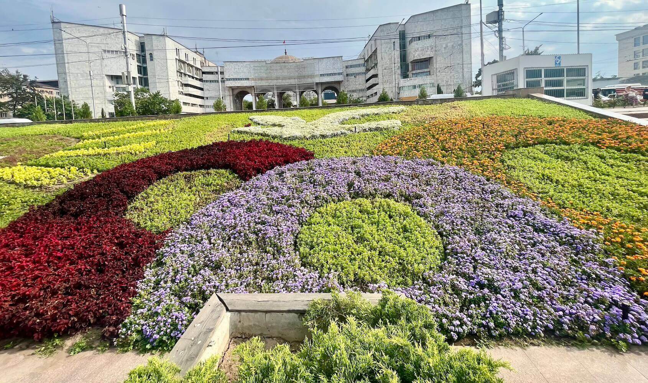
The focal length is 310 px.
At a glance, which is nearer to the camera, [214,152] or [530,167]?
[530,167]

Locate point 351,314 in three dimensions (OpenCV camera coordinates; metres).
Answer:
(0.22, 0.96, 2.44)

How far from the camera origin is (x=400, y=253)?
3703 millimetres

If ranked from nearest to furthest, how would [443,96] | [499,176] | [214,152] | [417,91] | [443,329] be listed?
[443,329] → [499,176] → [214,152] → [443,96] → [417,91]

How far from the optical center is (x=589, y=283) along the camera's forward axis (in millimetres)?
3178

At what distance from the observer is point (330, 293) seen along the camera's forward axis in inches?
125

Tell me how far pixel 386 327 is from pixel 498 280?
1.65m

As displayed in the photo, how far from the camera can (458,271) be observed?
342cm

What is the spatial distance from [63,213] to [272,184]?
3.61 meters

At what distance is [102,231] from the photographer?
176 inches

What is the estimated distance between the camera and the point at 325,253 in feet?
12.4

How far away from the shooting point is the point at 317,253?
150 inches

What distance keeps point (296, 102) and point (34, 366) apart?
72.8 m

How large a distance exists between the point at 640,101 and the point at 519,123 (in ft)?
94.4

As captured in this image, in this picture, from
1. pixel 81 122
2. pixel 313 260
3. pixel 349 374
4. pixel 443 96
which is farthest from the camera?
pixel 443 96

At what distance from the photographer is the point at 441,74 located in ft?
189

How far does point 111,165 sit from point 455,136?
30.7 feet

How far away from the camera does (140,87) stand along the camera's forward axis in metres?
55.7

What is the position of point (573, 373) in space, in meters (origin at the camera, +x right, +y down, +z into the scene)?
(1.86, 1.36, 2.33)

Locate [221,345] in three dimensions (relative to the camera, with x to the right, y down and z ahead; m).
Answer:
(-0.83, 1.24, 2.52)

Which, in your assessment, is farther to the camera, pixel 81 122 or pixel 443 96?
pixel 443 96

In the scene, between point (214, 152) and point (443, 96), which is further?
point (443, 96)

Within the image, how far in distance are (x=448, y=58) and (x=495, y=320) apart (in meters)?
63.4
